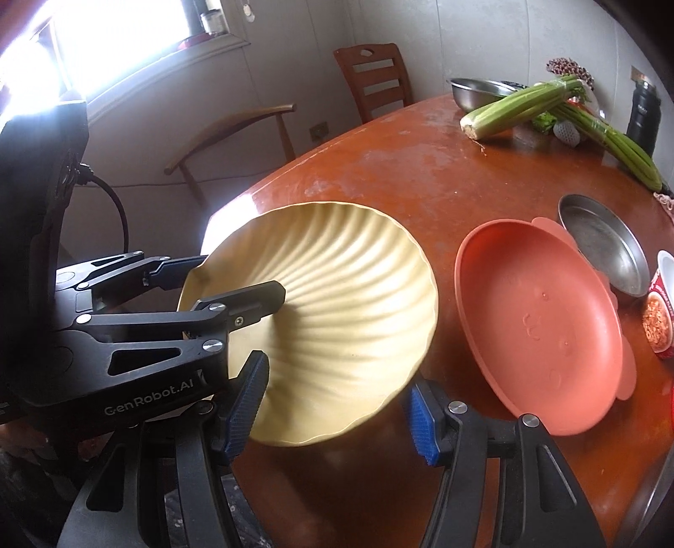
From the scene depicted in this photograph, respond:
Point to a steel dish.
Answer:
(603, 249)

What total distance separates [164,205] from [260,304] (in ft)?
2.778

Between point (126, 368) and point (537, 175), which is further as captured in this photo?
point (537, 175)

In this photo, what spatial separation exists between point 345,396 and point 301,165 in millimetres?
301

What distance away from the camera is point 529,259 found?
158 millimetres

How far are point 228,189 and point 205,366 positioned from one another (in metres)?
0.974

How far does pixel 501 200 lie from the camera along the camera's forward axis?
219 mm

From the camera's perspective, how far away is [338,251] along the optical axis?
0.544 ft

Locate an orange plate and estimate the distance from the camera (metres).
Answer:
[539,321], 0.136 metres

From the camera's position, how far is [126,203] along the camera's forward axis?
61.3 cm

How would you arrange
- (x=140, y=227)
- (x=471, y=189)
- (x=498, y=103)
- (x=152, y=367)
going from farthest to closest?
(x=140, y=227), (x=498, y=103), (x=471, y=189), (x=152, y=367)

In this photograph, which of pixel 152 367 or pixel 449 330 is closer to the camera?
pixel 152 367

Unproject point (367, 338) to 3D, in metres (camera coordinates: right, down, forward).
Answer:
(0.018, 0.025, 0.128)

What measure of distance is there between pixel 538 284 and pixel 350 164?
249 millimetres

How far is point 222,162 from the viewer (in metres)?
0.814

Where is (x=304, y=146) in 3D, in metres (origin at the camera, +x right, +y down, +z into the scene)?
(-0.129, -0.657, 1.090)

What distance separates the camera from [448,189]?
24.0cm

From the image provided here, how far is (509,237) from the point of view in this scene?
0.162 m

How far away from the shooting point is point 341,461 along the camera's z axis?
12.0cm
